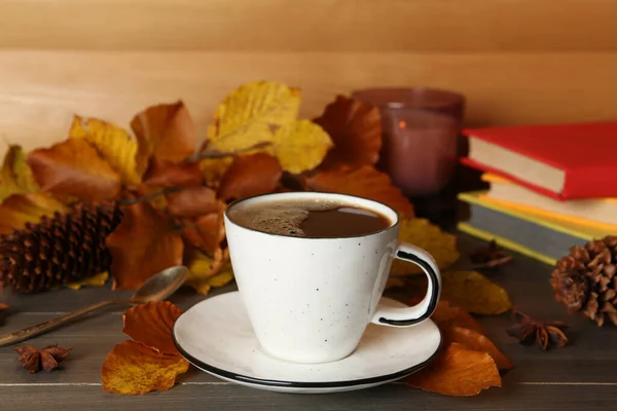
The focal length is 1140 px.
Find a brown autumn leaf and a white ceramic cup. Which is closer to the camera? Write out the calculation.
Brown autumn leaf: pixel (361, 186), depth ≈ 81.5 cm
White ceramic cup: pixel (321, 283), depth ≈ 59.6 cm
Comparison: 59.6 < 81.5
Answer: white ceramic cup
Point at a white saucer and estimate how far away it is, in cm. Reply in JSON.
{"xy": [253, 368], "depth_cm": 59.9}
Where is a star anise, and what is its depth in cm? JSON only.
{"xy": [538, 331], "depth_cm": 67.1}
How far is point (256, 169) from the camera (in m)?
0.793
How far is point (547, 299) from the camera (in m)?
0.747
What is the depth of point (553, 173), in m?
0.793
